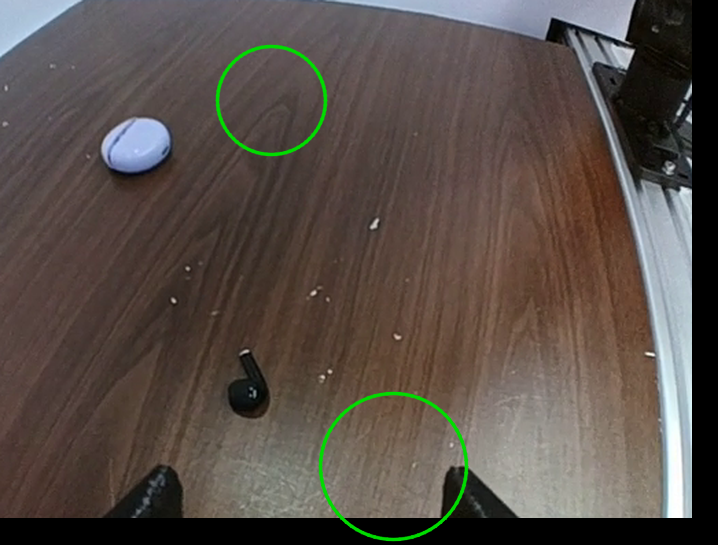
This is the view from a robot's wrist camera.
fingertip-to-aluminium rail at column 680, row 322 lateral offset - Right: 9.0 inches
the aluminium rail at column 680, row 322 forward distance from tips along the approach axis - 4.9 inches
